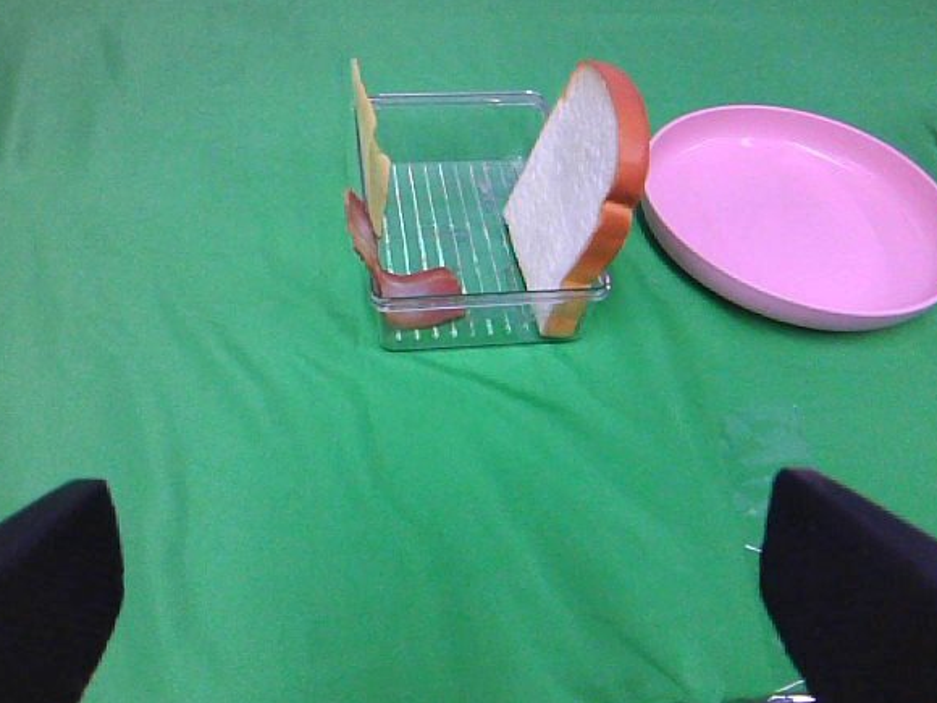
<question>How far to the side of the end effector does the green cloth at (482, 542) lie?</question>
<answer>Probably 23 millimetres right.</answer>
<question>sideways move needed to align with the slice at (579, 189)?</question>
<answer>From here, 79 millimetres right.</answer>
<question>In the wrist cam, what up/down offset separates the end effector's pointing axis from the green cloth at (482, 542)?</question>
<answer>The green cloth at (482, 542) is 167 millimetres down.</answer>
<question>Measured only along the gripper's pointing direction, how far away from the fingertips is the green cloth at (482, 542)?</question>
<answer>223 millimetres in the pointing direction.</answer>
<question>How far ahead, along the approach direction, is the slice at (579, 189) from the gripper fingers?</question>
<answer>That'd be 325 millimetres.</answer>
